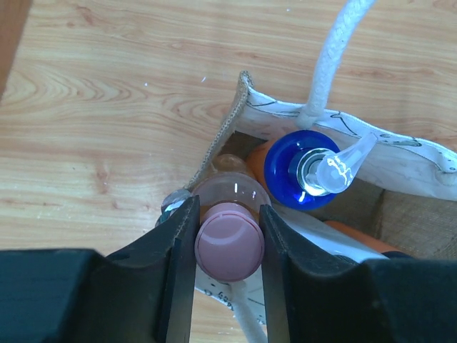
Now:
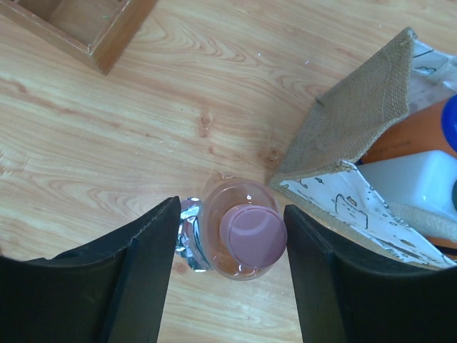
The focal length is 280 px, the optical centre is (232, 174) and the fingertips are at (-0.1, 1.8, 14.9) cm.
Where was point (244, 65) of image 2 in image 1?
[131, 101]
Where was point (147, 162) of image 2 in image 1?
[51, 232]
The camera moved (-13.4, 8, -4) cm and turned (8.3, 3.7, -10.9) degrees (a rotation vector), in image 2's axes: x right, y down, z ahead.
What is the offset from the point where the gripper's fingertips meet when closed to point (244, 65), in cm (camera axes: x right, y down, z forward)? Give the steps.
Same point in image 1: (131, 101)
Lens distortion: small
Without the rotation = (131, 101) rotated by (-8.3, -3.7, 10.9) degrees = (126, 122)
Disparity in x = 126 − 244 = -118 px
Pixels from centre = 126 − 232 = -106 px
Depth = (focal length × move right − pixels from centre × move ahead) / disparity = (280 × (-13.4) − (-106) × (-4)) / (-118) = (-3752 − 424) / (-118) = -4176 / (-118) = 35.4 cm
Right of the camera = (x − centre x) × depth / focal length = (244 − 232) × 35.4 / 280 = 1.5 cm
Down from the camera = (y − centre y) × depth / focal length = (65 − 174) × 35.4 / 280 = -13.8 cm
From the fingertips = (right, down, depth) − fingertips = (1.5, -13.8, 35.4) − (-0.1, 1.8, 14.9) = (1.6, -15.6, 20.5) cm
Is that point where the fingertips would close? no
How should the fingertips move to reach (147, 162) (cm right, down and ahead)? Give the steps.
Same point in image 1: (51, 232)
Lens distortion: small
Without the rotation = (51, 232) rotated by (-8.3, -3.7, 10.9) degrees = (5, 239)
Disparity in x = 5 − 147 = -142 px
Pixels from centre = 5 − 232 = -227 px
Depth = (focal length × move right − pixels from centre × move ahead) / disparity = (280 × (-13.4) − (-227) × (-4)) / (-142) = (-3752 − 908) / (-142) = -4660 / (-142) = 32.8 cm
Right of the camera = (x − centre x) × depth / focal length = (147 − 232) × 32.8 / 280 = -10.0 cm
Down from the camera = (y − centre y) × depth / focal length = (162 − 174) × 32.8 / 280 = -1.4 cm
From the fingertips = (right, down, depth) − fingertips = (-10.0, -1.4, 32.8) − (-0.1, 1.8, 14.9) = (-9.9, -3.2, 17.9) cm
Is that point where the fingertips would close? no
